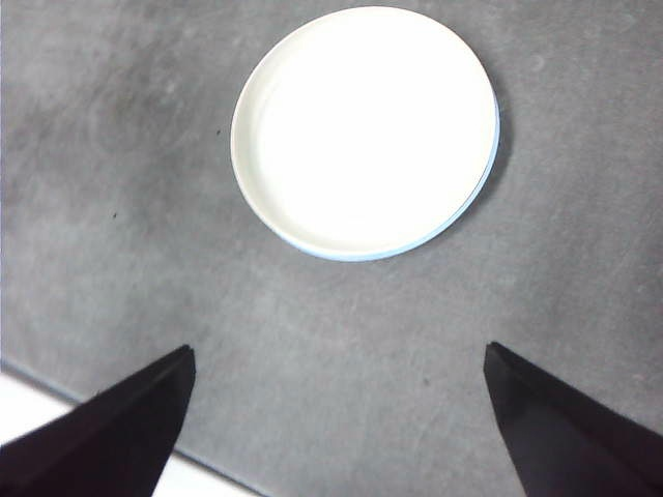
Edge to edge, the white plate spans 0.207m.
